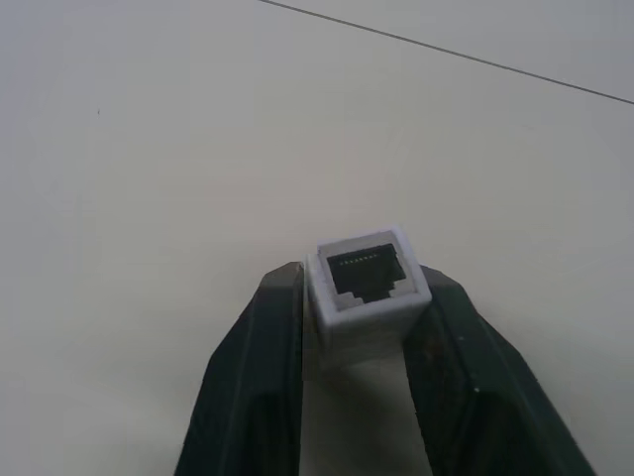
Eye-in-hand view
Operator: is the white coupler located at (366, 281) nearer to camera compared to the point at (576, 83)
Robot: yes
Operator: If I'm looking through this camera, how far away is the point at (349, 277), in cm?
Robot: 7.8 centimeters
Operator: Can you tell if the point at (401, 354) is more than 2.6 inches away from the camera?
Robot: yes
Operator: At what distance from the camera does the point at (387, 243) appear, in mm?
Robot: 77 millimeters
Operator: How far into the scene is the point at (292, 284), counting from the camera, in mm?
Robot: 78 millimeters
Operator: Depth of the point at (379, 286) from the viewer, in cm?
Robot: 7.7 centimeters
